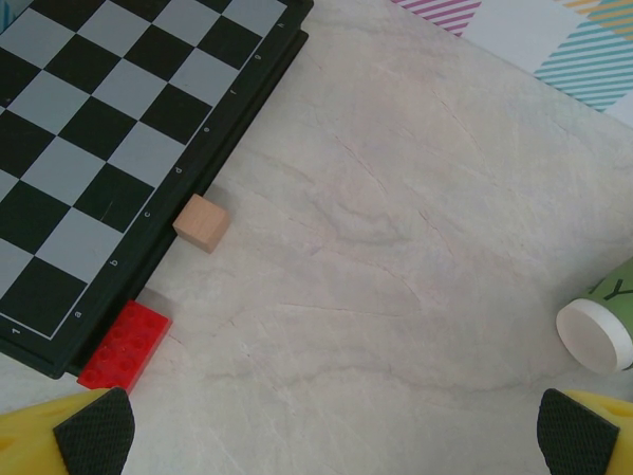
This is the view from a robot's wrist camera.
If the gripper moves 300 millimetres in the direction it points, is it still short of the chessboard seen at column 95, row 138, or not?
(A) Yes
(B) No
B
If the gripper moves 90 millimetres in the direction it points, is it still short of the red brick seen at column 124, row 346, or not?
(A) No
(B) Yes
B
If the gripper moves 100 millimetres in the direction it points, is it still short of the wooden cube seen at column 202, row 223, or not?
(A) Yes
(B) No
A
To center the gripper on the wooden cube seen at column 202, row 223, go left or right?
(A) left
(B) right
A
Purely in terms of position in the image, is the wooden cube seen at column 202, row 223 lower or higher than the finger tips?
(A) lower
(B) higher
B
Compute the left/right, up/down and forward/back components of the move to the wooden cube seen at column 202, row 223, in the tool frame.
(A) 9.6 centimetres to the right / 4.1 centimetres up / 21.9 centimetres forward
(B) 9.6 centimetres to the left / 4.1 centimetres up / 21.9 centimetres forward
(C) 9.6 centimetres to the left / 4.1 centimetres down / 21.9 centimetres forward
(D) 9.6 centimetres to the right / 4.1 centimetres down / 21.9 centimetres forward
C
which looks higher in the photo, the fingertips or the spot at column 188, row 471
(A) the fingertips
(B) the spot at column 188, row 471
A
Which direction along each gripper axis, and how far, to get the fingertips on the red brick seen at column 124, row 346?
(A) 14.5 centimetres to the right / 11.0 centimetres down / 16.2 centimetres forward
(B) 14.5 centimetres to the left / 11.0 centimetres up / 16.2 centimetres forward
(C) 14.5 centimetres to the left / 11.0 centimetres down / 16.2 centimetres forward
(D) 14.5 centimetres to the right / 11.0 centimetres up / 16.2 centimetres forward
C
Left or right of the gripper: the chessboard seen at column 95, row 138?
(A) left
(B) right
A
